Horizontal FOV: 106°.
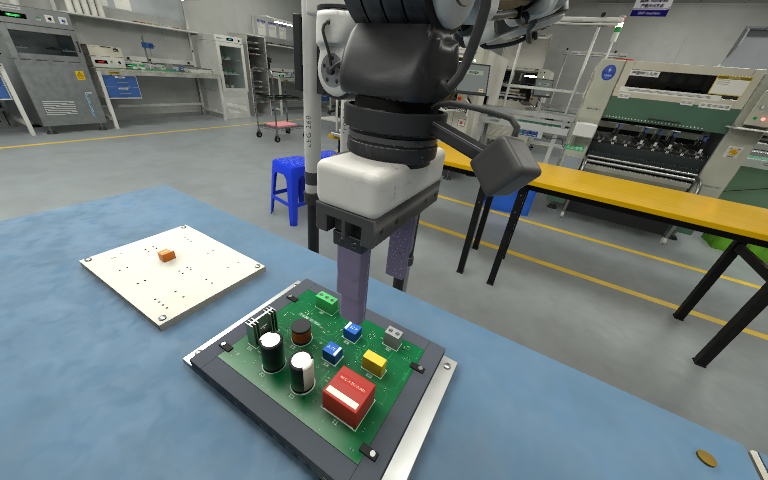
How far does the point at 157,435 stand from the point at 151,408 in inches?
1.32

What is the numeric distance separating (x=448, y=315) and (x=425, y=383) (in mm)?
149

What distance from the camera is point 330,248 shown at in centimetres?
207.9

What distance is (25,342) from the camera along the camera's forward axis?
354 millimetres

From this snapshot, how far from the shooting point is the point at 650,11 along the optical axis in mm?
4087

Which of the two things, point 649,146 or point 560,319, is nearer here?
point 560,319

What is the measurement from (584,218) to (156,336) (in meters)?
3.618

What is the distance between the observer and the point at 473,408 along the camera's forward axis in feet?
1.105

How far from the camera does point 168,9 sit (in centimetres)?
495.4

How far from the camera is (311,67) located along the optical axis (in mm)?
748

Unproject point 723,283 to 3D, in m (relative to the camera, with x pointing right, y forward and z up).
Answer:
(2.558, 2.184, -0.328)

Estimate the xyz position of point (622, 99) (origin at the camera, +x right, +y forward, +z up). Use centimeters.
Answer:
(210.1, 255.4, 123.8)

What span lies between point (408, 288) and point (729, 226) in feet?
4.711

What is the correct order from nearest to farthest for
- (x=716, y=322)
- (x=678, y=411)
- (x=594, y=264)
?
(x=678, y=411), (x=716, y=322), (x=594, y=264)

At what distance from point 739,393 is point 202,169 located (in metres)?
4.383

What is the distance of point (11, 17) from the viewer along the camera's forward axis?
326.0 cm

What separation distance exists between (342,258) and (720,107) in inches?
139.94

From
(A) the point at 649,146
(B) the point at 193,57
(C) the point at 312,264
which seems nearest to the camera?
(C) the point at 312,264

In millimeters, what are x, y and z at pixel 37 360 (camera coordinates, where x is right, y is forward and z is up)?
(-402, 336, -140)

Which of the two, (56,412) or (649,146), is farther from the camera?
(649,146)

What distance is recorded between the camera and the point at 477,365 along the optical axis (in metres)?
0.389

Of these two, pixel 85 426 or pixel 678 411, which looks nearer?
pixel 85 426

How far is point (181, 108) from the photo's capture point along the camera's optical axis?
5.630 m
